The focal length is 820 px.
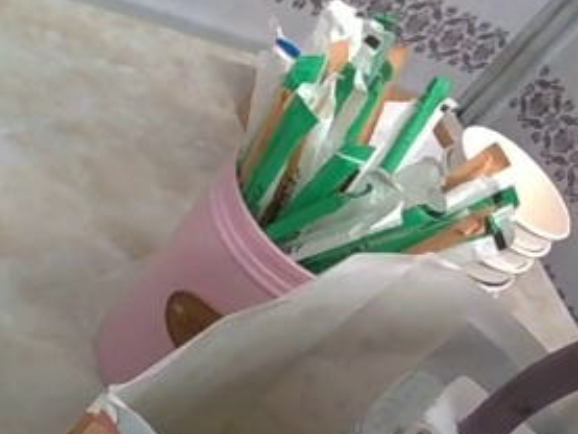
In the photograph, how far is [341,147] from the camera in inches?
13.20

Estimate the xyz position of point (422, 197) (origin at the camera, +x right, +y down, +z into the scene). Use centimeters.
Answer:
(5.6, -0.8, 34.3)

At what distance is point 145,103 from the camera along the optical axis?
2.165 feet

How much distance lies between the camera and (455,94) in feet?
3.413

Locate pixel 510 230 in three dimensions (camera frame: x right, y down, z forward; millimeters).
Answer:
(102, 6, 372)

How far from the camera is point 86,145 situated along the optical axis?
1.940 feet

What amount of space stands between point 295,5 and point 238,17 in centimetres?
5.8

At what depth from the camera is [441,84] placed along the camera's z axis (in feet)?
1.413

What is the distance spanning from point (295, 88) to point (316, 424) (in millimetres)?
162

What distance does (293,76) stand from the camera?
1.113 ft

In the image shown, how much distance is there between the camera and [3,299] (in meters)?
0.471

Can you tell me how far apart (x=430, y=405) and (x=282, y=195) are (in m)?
0.225

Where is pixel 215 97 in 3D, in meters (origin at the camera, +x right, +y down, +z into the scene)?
(-0.060, -0.100, 0.721)

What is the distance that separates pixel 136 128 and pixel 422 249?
0.329 m

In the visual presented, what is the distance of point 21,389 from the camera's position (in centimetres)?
44.0

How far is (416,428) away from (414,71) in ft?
2.826

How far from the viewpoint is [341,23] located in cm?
37.8

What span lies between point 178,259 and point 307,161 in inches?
4.11
